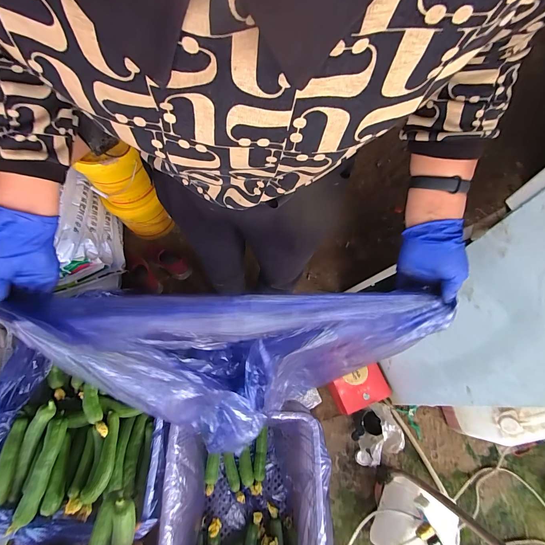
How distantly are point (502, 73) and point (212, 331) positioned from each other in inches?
17.39

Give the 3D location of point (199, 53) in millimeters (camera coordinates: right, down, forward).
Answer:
(-39, -117, 156)

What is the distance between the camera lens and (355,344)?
50.5cm

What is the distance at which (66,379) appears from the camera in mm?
847

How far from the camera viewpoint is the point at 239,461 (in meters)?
1.02

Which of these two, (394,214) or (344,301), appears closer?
(344,301)

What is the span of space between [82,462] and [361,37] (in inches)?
40.04

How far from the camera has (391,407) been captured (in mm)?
1128

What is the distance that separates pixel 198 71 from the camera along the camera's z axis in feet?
0.56

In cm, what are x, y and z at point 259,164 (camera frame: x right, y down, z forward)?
(-1.1, -9.2, 24.9)

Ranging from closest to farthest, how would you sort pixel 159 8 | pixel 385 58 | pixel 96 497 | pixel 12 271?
pixel 159 8 → pixel 385 58 → pixel 12 271 → pixel 96 497

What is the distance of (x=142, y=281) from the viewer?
119.1 centimetres

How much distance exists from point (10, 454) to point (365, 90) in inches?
40.80

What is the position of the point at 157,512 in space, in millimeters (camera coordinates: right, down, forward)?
(-290, 606, 727)

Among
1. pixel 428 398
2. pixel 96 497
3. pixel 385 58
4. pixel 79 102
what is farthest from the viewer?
pixel 428 398

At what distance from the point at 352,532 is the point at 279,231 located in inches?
42.40

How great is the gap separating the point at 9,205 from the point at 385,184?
152.0 centimetres

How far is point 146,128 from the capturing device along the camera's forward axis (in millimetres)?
219

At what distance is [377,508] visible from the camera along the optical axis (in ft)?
3.28

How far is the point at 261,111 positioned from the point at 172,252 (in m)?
1.16

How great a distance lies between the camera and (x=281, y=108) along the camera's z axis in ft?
0.63

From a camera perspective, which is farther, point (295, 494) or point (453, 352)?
point (295, 494)

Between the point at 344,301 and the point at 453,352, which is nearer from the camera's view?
the point at 344,301
